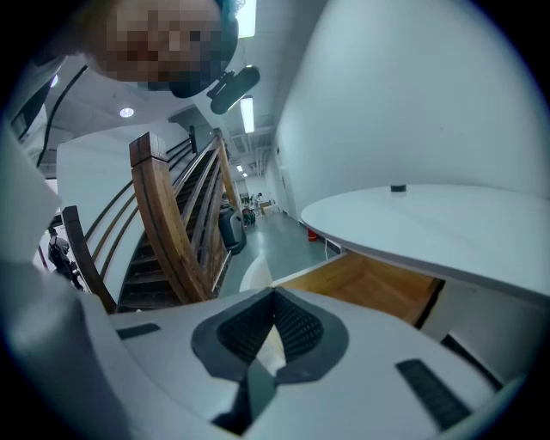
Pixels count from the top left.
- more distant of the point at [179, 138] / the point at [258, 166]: The point at [258, 166].
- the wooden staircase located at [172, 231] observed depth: 1.8 ft.
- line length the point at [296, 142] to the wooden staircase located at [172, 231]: 6.0 ft.
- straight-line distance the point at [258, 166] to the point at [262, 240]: 10.3 ft.
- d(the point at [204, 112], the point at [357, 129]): 7.1 ft.
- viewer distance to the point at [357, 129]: 2.1 ft.
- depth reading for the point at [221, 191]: 6.7 ft.
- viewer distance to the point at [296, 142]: 5.5 ft.
